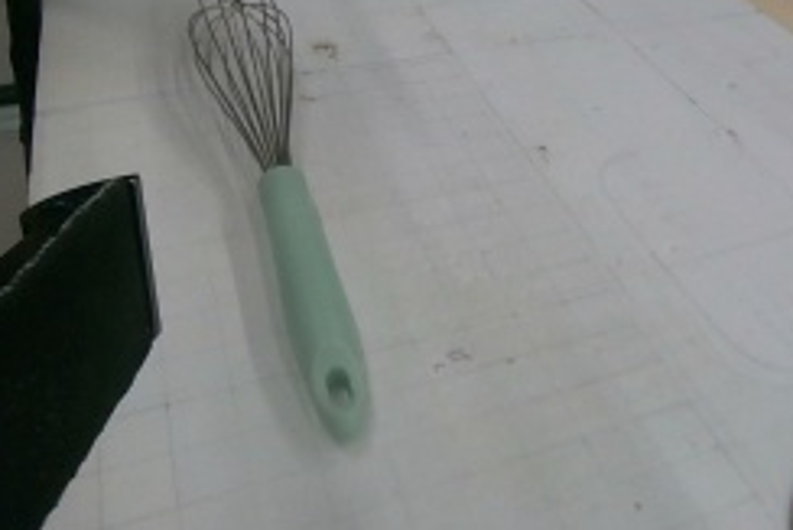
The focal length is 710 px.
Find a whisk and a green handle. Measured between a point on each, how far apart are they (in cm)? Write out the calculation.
Whisk: pixel (238, 27), depth ≈ 46.7 cm
Green handle: pixel (323, 336), depth ≈ 26.3 cm
Difference across the image ≈ 17.6 cm
Depth difference = 46.7 - 26.3 = 20.4 cm
Distance = √(difference across the image² + depth difference²) = √(17.6² + 20.4²) = 26.9 cm
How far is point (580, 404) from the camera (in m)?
0.27
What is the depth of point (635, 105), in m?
0.43
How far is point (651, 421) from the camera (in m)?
0.27
